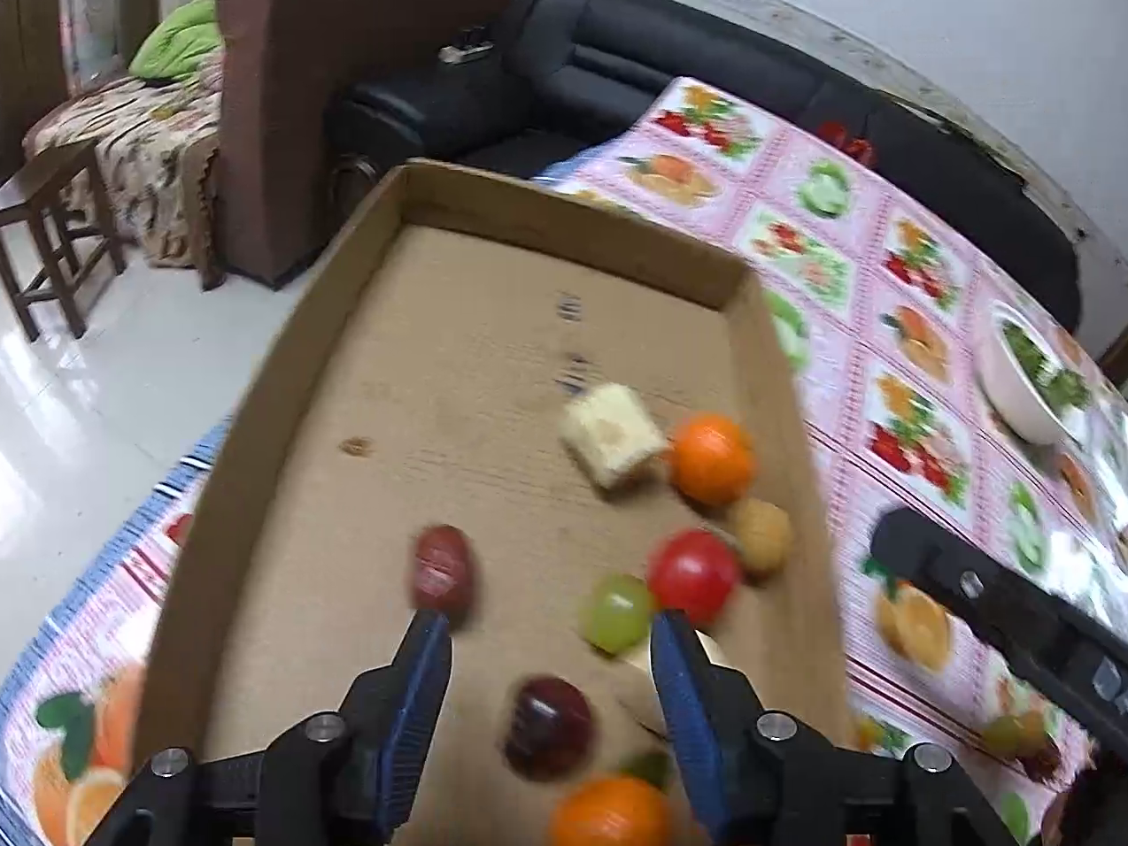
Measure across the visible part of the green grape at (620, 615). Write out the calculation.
Physical size ≈ 2.7 cm
Edges: (598, 650), (643, 580)
Apparent size = √((643 − 598)² + (650 − 580)²) = 83 px
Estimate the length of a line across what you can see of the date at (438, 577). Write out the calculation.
Physical size ≈ 2.2 cm
Edges: (407, 577), (479, 577)
Apparent size = 479 − 407 = 72 px
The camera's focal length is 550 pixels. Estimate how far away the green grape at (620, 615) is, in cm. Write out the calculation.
Depth = focal length × physical size / apparent size = 550 × 2.7 / 83 = 17.9 cm
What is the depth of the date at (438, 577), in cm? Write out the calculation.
Depth = focal length × physical size / apparent size = 550 × 2.2 / 72 = 16.8 cm
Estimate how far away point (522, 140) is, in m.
1.214
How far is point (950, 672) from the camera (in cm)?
21.2
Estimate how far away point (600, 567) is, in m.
0.193
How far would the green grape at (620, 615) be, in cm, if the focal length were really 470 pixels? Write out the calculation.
Depth = focal length × physical size / apparent size = 470 × 2.7 / 83 = 15.3 cm
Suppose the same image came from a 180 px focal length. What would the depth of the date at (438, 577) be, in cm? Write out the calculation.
Depth = focal length × physical size / apparent size = 180 × 2.2 / 72 = 5.5 cm
